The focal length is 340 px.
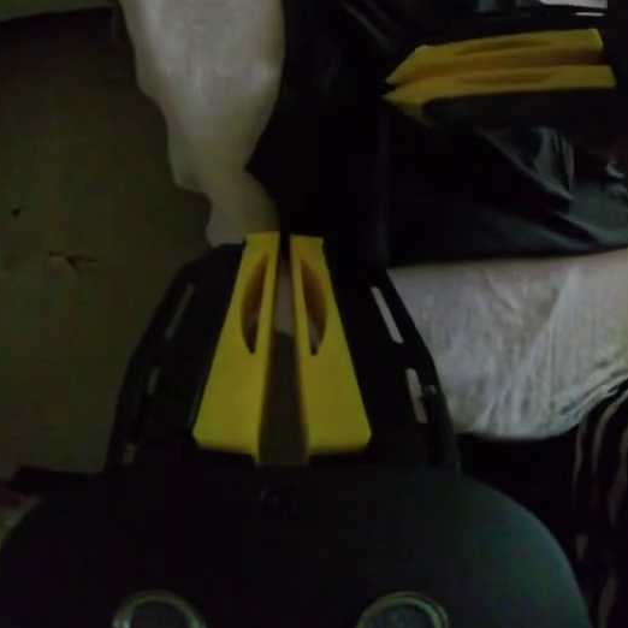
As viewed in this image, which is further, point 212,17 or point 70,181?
point 70,181

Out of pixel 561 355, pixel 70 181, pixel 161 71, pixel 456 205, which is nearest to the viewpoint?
pixel 161 71

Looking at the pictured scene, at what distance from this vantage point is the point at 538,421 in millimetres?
310

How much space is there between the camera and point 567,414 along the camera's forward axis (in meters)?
0.33

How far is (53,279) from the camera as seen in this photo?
0.87 metres

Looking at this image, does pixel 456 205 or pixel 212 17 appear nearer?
pixel 212 17

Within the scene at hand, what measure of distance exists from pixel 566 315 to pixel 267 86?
1.151 feet

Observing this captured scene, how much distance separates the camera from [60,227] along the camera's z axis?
848mm

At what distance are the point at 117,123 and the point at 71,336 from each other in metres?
0.71

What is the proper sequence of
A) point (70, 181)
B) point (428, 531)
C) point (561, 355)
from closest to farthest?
point (428, 531) → point (561, 355) → point (70, 181)

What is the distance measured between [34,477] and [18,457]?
9.5 cm

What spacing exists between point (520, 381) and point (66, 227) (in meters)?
1.16

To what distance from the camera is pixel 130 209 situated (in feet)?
2.98

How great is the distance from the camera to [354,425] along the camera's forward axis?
0.235 ft

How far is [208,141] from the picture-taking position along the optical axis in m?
0.18

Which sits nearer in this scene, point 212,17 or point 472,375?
point 212,17

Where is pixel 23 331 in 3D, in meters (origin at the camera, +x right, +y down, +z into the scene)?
(-0.934, 0.109, 0.857)

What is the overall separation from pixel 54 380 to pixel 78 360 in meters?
0.12

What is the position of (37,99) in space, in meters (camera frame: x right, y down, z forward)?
(-0.922, -0.664, 0.721)

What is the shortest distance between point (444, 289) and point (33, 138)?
124.4 centimetres

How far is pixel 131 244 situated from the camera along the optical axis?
929 millimetres

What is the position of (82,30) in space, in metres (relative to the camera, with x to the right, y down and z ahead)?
(-0.800, -0.933, 0.701)

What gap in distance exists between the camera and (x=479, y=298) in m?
0.26
